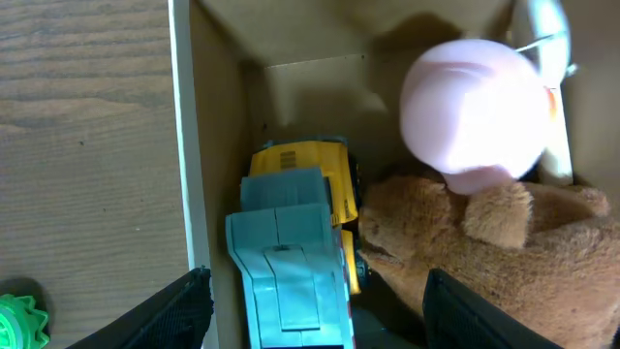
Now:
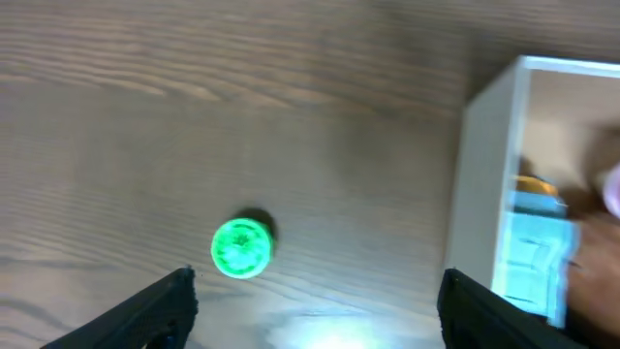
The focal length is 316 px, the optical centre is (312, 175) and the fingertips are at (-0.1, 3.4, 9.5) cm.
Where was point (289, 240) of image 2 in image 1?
[66, 306]
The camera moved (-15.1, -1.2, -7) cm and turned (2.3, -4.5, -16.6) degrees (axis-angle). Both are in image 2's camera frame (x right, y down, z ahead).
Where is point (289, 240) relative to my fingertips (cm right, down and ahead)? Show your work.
Match in image 1: (66, 306)
Lens distortion: small
Corrected for the turn = (66, 306) rotated by (-2.3, 4.5, 16.6) degrees = (74, 243)
Disparity in x = 74 - 289 = -215 px
Pixels from centre = 74 - 312 = -238 px
Depth = (focal length * move right - pixels from centre * move ahead) / disparity = (316 * (-15.1) - (-238) * (-7)) / (-215) = (-4771.6 - 1666) / (-215) = -6437.6 / (-215) = 29.9 cm
Right of the camera = (x - centre x) * depth / focal length = (289 - 312) * 29.9 / 316 = -2.2 cm
Down from the camera = (y - centre y) * depth / focal length = (240 - 175) * 29.9 / 316 = 6.2 cm
From the fingertips = (right, down, depth) - fingertips = (-2.2, 6.2, 29.9) - (-0.1, 3.4, 9.5) = (-2.1, 2.8, 20.4) cm
If I closed now, would that point be between the fingertips? no
